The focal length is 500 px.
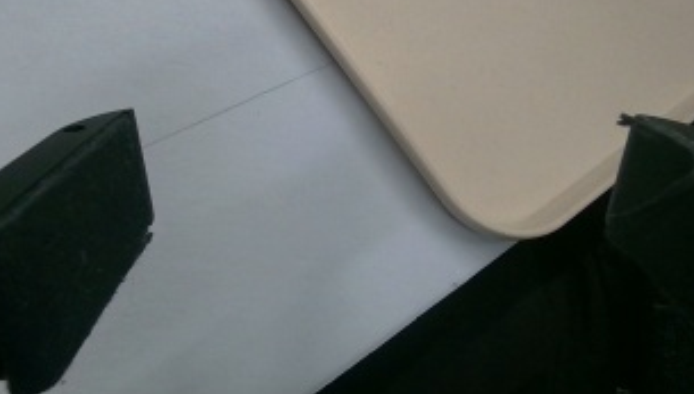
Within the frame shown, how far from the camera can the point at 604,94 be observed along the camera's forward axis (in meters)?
0.24

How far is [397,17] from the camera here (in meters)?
0.23

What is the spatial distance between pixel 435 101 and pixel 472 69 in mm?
28

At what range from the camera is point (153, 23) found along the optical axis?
0.20 metres

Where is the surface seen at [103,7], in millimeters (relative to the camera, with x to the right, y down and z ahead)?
(-100, -78, 199)

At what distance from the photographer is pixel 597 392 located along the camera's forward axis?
24.5cm

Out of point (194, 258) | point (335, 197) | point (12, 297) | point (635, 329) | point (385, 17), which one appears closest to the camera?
point (12, 297)

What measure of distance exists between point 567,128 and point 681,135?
0.521ft

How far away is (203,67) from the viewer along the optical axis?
0.655ft

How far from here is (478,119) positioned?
217mm

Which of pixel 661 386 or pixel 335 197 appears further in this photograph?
pixel 661 386

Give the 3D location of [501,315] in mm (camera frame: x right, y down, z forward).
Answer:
(77, 59, 248)

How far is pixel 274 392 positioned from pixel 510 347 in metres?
0.14

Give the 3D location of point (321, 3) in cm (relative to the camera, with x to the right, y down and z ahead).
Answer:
(-1.1, -8.8, 22.2)

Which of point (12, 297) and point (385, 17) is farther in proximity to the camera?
point (385, 17)

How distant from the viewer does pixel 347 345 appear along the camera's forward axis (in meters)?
0.17

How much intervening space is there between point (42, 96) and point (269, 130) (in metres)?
0.08

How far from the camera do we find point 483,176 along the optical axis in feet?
0.68

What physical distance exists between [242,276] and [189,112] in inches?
2.66

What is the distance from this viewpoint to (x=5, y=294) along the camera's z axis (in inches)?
2.38

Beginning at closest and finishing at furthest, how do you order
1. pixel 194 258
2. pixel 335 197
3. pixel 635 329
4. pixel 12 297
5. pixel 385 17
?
pixel 12 297 → pixel 194 258 → pixel 335 197 → pixel 385 17 → pixel 635 329

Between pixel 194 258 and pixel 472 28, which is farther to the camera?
pixel 472 28

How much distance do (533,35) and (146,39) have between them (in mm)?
182
